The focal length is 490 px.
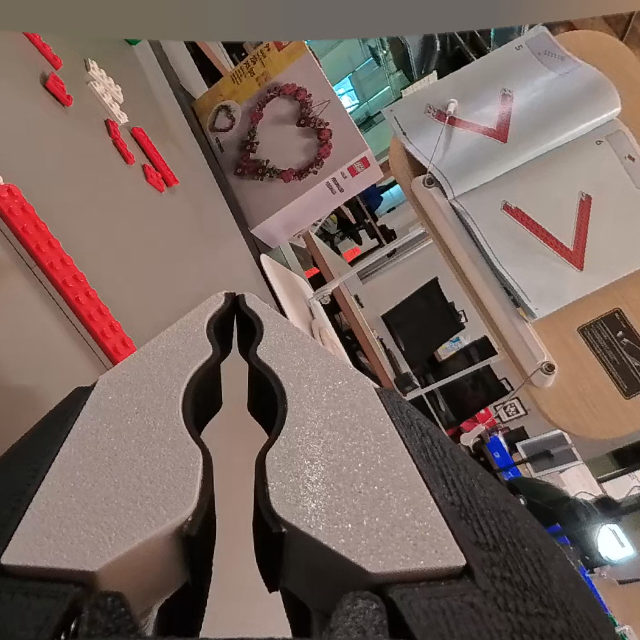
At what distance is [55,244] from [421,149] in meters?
0.387

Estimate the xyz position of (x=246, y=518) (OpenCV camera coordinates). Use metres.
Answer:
(-0.035, 0.092, 0.221)

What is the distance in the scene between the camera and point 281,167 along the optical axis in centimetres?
50.8

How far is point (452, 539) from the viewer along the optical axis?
71 millimetres

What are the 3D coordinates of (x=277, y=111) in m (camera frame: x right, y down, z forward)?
(-0.048, -0.219, 0.523)

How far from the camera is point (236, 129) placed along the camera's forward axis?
0.538 metres

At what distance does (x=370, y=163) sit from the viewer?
1.644 ft

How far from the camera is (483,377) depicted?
3491 millimetres

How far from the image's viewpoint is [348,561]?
6.5cm

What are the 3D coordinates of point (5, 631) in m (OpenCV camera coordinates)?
(-0.037, 0.037, 0.051)

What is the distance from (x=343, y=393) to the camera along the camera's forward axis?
0.096m

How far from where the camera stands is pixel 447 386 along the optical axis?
11.835ft

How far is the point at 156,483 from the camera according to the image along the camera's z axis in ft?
0.237
